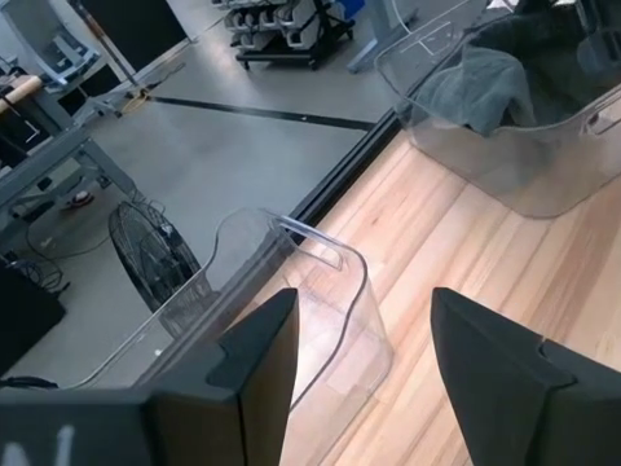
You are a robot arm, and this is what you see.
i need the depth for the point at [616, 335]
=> 0.275 meters
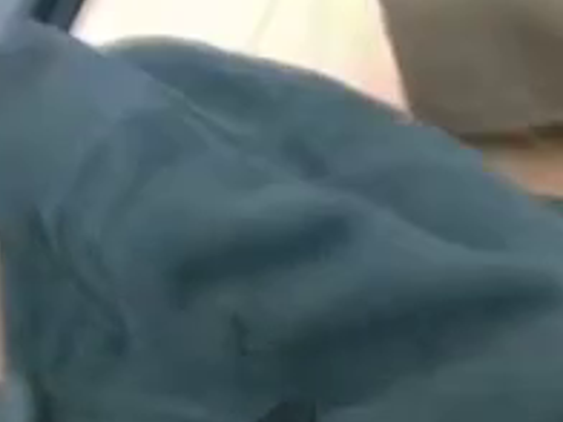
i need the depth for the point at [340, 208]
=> 0.130 meters
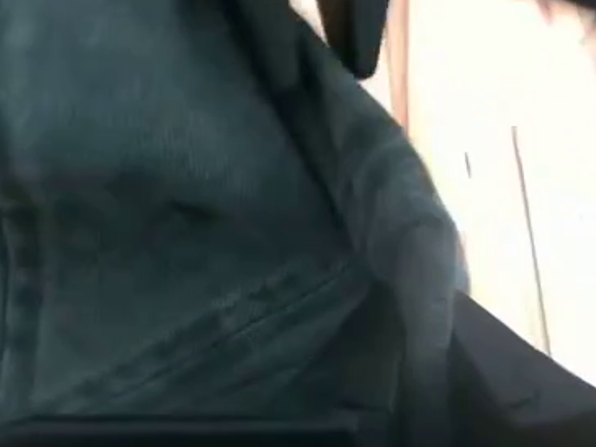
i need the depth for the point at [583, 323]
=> 0.264 meters
